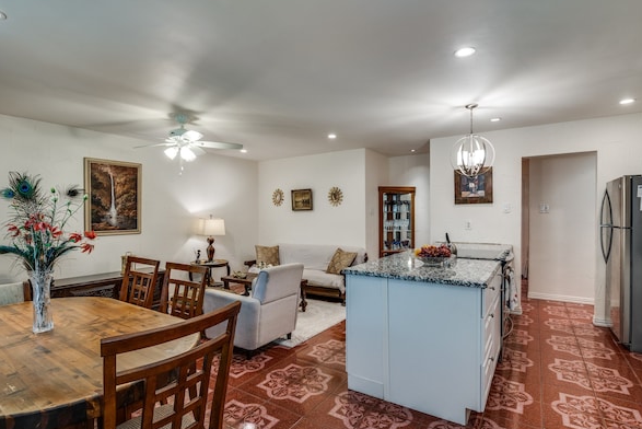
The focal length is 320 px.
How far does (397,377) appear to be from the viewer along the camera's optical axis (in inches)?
90.2

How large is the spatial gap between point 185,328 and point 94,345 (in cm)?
88

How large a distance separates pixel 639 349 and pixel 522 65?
2.90 m

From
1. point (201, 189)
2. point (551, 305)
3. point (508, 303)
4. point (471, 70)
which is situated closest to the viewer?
point (471, 70)

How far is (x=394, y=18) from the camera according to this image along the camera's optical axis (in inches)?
71.4

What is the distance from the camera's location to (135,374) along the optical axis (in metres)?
0.95

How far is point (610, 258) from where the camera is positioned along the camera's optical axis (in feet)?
11.5

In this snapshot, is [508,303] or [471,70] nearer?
[471,70]

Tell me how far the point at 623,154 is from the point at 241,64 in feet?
14.1

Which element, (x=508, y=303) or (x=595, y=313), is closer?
(x=508, y=303)

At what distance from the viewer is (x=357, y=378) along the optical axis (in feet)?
8.11

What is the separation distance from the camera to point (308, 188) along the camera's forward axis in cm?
611

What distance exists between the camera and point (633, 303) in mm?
3023

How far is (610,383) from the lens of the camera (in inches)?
97.3

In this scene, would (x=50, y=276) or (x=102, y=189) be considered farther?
(x=102, y=189)

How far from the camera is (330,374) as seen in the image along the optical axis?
9.00ft

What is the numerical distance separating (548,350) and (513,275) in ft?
2.52

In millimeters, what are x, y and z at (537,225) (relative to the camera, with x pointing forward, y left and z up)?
(4951, -3385, -179)

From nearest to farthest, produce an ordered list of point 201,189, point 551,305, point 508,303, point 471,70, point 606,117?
point 471,70
point 508,303
point 606,117
point 551,305
point 201,189

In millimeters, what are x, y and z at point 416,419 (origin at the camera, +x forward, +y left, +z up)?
(2126, -634, -1360)

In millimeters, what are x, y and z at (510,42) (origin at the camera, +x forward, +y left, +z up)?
(2052, -1222, 1111)

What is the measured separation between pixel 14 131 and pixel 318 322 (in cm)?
406

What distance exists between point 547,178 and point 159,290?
19.3 feet
